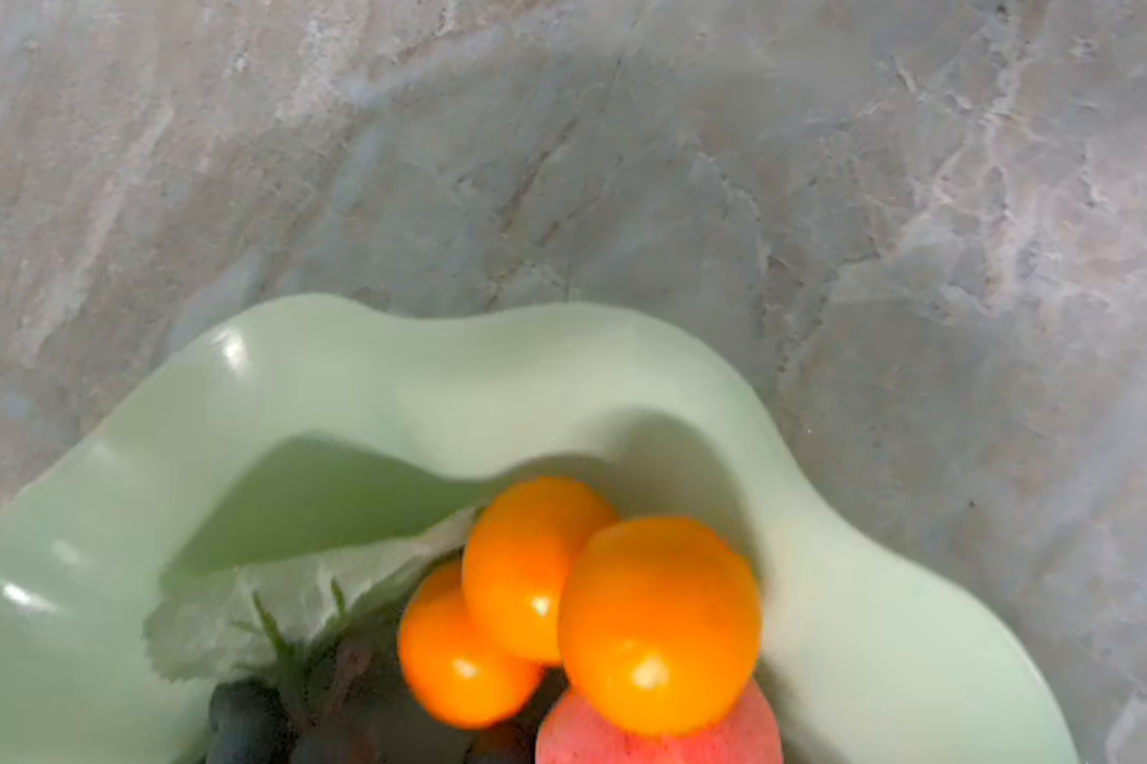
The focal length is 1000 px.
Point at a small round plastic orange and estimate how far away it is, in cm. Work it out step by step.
Location: (476, 682)
Opposite edges: (410, 600), (507, 717)
Size in pixels = sqrt((507 - 410)^2 + (717 - 600)^2) = 152 px
Real size: about 2.9 cm
Distance from the camera = focal length * real size / size in pixels = 1000 * 2.9 / 152 = 19.1 cm
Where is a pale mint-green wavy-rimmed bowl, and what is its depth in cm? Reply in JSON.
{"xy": [327, 422], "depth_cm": 19.3}
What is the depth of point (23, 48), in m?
0.293
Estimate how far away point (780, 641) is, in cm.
16.9
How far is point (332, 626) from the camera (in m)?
0.217
